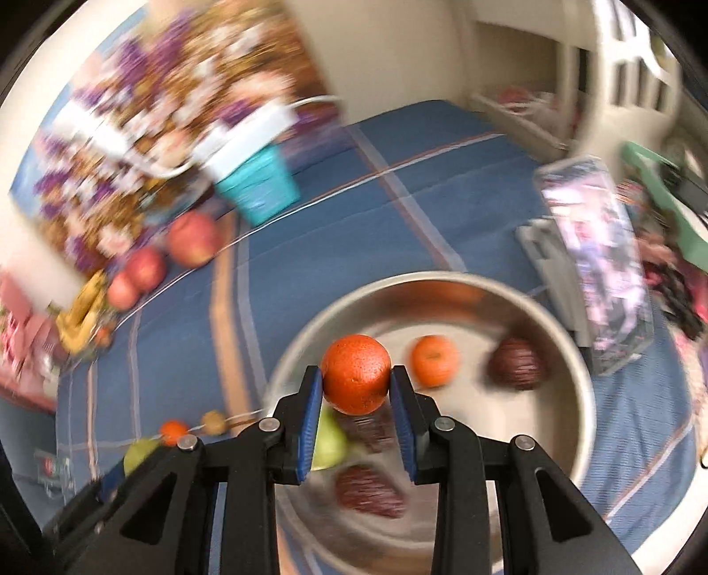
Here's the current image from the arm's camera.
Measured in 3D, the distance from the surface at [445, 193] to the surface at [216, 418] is 31.7 cm.
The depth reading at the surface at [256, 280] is 27.6 cm.
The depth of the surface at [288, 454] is 6.8 cm.
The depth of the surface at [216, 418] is 21.0 cm.
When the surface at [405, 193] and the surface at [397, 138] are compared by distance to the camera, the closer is the surface at [405, 193].
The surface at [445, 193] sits 25.8 cm from the camera.
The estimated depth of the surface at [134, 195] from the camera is 29.3 cm.
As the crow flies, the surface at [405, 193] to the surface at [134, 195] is 39.8 cm.
